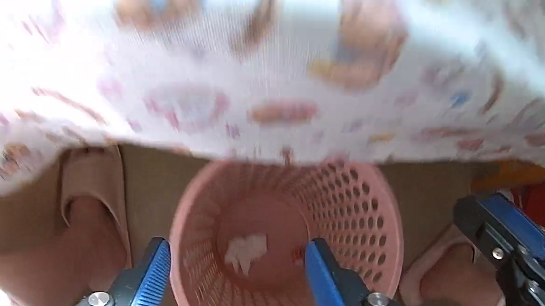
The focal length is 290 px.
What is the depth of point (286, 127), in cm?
14.0
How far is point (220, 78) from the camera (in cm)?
8.6
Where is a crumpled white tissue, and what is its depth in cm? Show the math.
Pixel: (246, 252)
Opposite edges: (232, 266), (259, 234)
Size in pixels = √((259 − 232)² + (266 − 234)²) = 42 px
Physical size ≈ 7.0 cm
Distance from the camera = focal length × physical size ÷ size in pixels = 290 × 7.0 ÷ 42 = 48.3 cm
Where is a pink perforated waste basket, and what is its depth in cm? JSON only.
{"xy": [360, 230], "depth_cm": 33.5}
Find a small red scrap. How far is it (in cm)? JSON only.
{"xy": [298, 254], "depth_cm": 46.7}
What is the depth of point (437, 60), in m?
0.071
